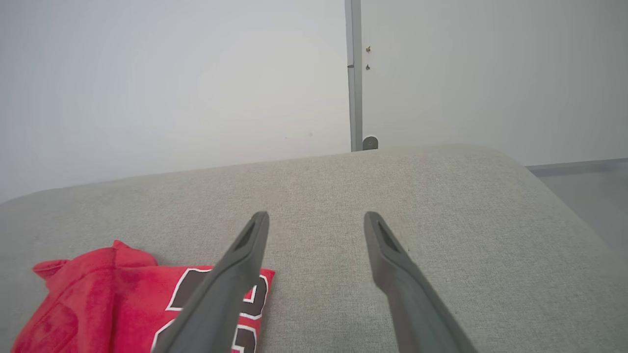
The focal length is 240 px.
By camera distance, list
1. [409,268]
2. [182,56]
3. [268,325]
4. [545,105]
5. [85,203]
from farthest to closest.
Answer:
[545,105] > [182,56] > [85,203] > [268,325] > [409,268]

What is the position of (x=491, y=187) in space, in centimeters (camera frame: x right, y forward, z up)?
(25.1, 34.0, -1.8)

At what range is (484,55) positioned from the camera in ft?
1.920

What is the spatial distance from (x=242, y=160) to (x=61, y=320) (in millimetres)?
508

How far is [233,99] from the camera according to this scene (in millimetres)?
572

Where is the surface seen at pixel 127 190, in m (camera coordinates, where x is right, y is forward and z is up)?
(-0.337, 0.432, -0.029)

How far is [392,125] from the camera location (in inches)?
27.30

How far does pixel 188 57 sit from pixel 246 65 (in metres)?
0.125

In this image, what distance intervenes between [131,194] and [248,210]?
9.43 inches

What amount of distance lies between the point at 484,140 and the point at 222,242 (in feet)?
2.533

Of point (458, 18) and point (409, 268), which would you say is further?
point (458, 18)

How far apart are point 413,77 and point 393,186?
1.313 feet

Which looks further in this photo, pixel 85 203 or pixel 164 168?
pixel 164 168

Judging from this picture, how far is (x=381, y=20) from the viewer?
21.37 inches

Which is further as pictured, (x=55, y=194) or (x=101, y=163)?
(x=101, y=163)

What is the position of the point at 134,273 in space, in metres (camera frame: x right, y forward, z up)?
(-0.166, 0.220, -0.092)

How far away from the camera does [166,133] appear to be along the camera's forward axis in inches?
24.45

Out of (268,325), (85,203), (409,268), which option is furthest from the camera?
(85,203)

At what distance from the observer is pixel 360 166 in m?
0.403

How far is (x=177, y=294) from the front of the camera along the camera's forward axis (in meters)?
0.201

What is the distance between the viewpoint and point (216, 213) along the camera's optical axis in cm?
34.1

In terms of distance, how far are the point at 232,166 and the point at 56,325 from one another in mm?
310

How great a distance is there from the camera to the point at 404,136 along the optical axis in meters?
0.712
